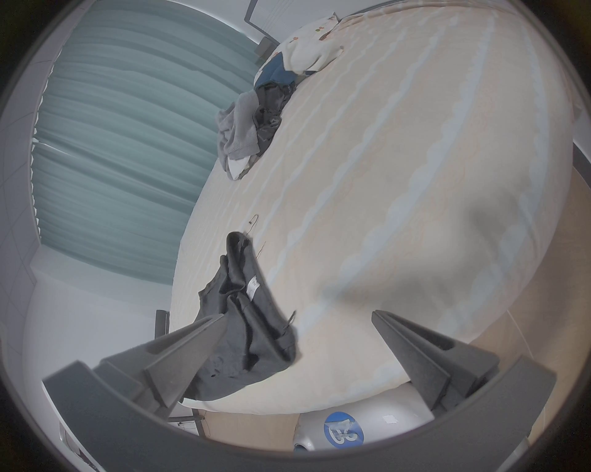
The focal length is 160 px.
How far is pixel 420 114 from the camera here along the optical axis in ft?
0.335

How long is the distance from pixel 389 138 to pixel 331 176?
7.2 cm

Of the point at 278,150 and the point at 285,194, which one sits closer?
the point at 285,194

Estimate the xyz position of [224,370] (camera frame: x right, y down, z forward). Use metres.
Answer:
(-0.117, 0.222, 0.202)

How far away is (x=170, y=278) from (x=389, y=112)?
2917 millimetres

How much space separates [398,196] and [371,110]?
4.95 inches

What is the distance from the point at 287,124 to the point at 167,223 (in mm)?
1937

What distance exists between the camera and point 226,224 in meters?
0.386

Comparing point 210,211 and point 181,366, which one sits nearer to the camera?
point 181,366

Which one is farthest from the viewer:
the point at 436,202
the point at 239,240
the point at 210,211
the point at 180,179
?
the point at 180,179

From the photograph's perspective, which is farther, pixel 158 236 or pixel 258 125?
pixel 158 236

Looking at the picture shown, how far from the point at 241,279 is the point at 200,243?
47.9 cm

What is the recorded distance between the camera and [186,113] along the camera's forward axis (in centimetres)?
100.2

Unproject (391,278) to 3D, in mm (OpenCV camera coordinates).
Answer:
(66, 29, 98)

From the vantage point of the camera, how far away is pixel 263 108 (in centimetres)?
33.7

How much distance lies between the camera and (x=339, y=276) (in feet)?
0.419

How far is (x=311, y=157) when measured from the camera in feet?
0.675

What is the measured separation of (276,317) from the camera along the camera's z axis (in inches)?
6.18

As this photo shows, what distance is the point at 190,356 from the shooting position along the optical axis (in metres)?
0.053

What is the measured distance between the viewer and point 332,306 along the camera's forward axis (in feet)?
0.405

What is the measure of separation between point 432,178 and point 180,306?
952mm

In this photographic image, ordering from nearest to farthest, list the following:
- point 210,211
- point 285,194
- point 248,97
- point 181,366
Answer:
point 181,366, point 285,194, point 248,97, point 210,211

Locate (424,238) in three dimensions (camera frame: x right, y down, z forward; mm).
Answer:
(85, 2, 88)
